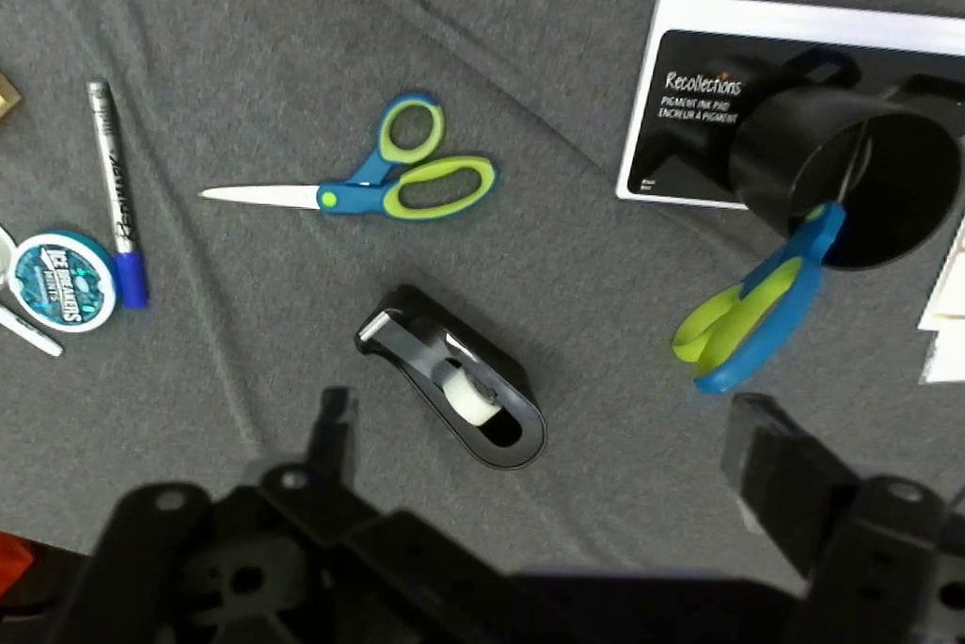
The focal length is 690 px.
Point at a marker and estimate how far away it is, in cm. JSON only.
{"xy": [118, 198], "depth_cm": 48.0}
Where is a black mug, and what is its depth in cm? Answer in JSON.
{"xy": [854, 179], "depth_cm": 38.4}
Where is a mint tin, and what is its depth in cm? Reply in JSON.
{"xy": [62, 282], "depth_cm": 50.7}
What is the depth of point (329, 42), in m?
0.436
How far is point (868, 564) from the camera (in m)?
0.090
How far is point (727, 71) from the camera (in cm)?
42.2
